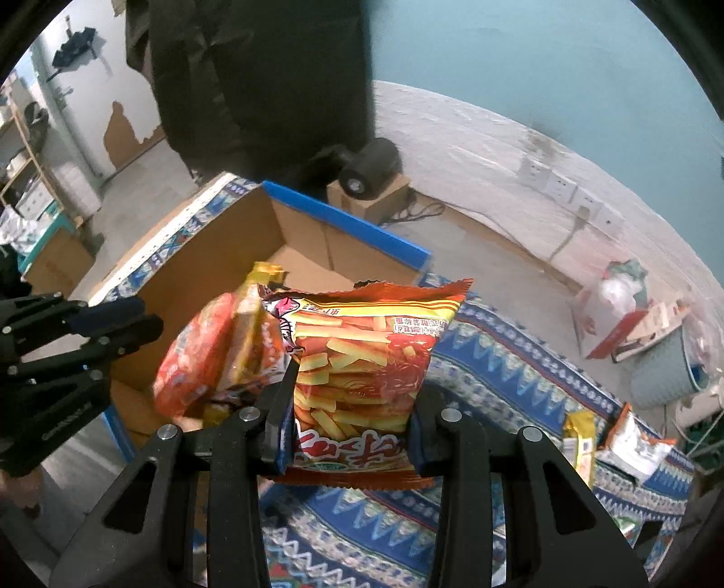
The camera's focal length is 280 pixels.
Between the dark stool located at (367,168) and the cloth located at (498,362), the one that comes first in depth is the cloth.
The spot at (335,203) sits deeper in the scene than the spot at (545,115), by 43.7 cm.
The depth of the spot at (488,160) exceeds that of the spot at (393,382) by 58.3 cm.
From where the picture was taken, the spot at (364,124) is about 79.1 cm away.
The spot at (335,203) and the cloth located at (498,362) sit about 75.1 cm from each other.
